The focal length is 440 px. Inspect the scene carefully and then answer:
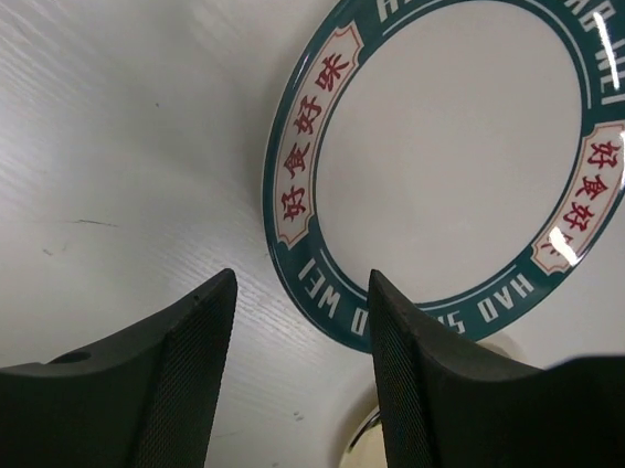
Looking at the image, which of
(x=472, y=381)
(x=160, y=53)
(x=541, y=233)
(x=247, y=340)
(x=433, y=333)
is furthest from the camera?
(x=541, y=233)

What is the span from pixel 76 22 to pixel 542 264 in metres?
0.249

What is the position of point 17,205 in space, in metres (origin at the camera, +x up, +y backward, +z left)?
(0.010, -0.158, 0.108)

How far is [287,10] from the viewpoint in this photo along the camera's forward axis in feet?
0.523

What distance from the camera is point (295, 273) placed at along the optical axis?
0.189 metres

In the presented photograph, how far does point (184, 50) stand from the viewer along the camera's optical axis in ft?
0.505

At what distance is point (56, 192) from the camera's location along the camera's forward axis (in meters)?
0.161

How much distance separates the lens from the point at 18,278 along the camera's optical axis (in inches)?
6.69

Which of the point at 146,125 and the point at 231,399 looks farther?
the point at 231,399

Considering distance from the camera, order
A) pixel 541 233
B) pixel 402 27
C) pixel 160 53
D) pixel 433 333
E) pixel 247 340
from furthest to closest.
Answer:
pixel 541 233 > pixel 247 340 > pixel 402 27 > pixel 160 53 > pixel 433 333

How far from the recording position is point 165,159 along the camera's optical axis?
0.552 feet

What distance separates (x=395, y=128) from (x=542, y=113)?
0.085 m

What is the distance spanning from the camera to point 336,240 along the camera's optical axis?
0.208 m

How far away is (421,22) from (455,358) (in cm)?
15.0

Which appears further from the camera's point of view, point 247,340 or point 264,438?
point 264,438

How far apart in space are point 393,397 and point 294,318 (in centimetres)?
13.6

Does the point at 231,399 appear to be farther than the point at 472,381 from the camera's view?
Yes

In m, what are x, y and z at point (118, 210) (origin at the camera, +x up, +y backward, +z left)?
(0.009, -0.171, 0.076)

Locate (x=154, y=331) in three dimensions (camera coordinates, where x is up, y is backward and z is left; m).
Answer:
(-0.020, -0.090, 0.033)

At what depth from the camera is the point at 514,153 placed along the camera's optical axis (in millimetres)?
224

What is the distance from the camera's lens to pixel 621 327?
1.094ft

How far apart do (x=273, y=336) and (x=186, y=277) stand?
5.8 cm

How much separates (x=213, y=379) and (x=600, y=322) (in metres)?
0.319
